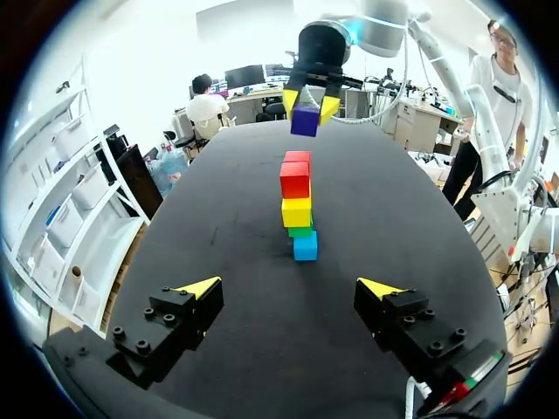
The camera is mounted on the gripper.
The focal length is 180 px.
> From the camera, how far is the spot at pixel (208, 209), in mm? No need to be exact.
345 millimeters, roughly.
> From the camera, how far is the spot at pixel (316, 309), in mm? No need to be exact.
Roughly 196 millimeters from the viewpoint.
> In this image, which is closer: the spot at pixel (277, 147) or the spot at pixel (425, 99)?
The spot at pixel (277, 147), I think.
